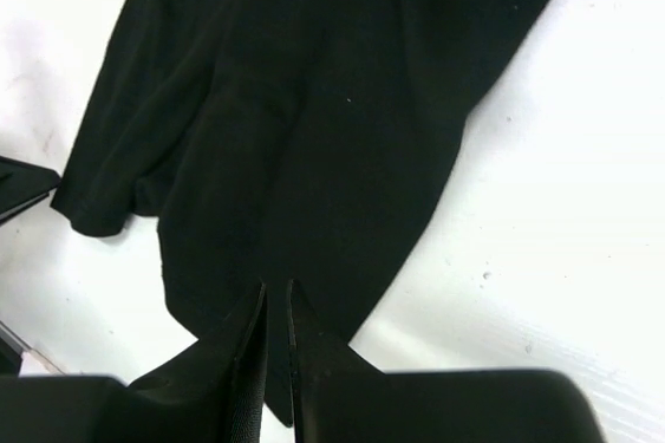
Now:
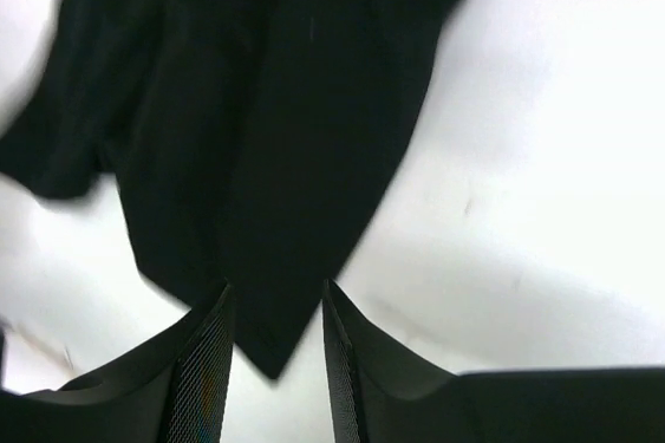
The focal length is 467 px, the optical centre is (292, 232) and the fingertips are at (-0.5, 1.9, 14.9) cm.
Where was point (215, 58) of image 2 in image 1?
[258, 117]
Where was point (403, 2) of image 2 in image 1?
[435, 84]
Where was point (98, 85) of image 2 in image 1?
[142, 130]
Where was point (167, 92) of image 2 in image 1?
[209, 144]
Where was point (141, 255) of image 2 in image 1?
[171, 295]
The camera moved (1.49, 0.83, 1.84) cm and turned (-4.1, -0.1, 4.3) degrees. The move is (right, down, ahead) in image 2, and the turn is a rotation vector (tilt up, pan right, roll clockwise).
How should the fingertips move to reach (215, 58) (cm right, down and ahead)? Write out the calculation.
Match in image 1: (258, 117)
Lens distortion: small
Without the rotation = (258, 117) rotated by (4.1, 0.1, -4.3) degrees = (248, 84)
Disparity in x = 248 - 215 = 33 px
Pixels from centre = 248 - 292 = -44 px
Depth = (focal length · move right - pixels from centre · move ahead) / disparity = (467 · 1.49 - (-44) · 1.84) / 33 = (695.83 - (-80.96)) / 33 = 776.79 / 33 = 23.5 cm
Right of the camera = (x - centre x) · depth / focal length = (215 - 292) · 23.5 / 467 = -3.9 cm
Down from the camera = (y - centre y) · depth / focal length = (58 - 232) · 23.5 / 467 = -8.8 cm
Offset = (right, down, depth) - fingertips = (-3.9, -8.8, 23.5) - (-0.5, 1.9, 14.9) = (-3.4, -10.7, 8.6) cm
Between the fingers? no
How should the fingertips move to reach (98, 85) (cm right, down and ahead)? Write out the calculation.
Match in image 1: (142, 130)
Lens distortion: small
Without the rotation = (142, 130) rotated by (4.1, 0.1, -4.3) degrees = (132, 106)
Disparity in x = 132 - 98 = 34 px
Pixels from centre = 132 - 292 = -160 px
Depth = (focal length · move right - pixels from centre · move ahead) / disparity = (467 · 1.49 - (-160) · 1.84) / 34 = (695.83 - (-294.4)) / 34 = 990.23 / 34 = 29.1 cm
Right of the camera = (x - centre x) · depth / focal length = (98 - 292) · 29.1 / 467 = -12.1 cm
Down from the camera = (y - centre y) · depth / focal length = (85 - 232) · 29.1 / 467 = -9.2 cm
Offset = (right, down, depth) - fingertips = (-12.1, -9.2, 29.1) - (-0.5, 1.9, 14.9) = (-11.6, -11.1, 14.2) cm
Between the fingers? no
